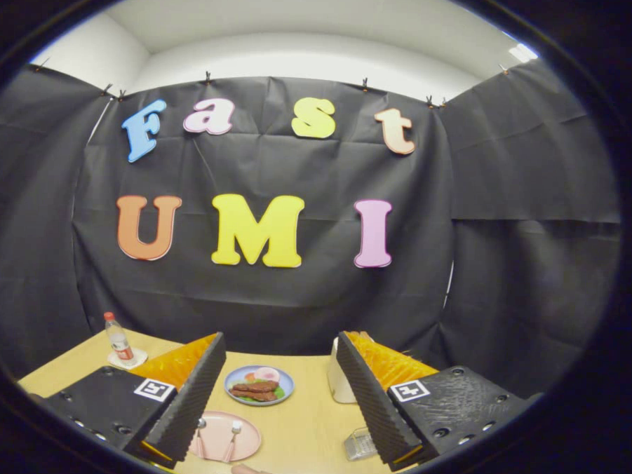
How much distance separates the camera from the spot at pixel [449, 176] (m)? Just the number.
0.94
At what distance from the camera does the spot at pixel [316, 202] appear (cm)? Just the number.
89
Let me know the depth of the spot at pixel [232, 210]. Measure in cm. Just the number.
82
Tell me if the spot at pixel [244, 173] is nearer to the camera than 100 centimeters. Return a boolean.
True
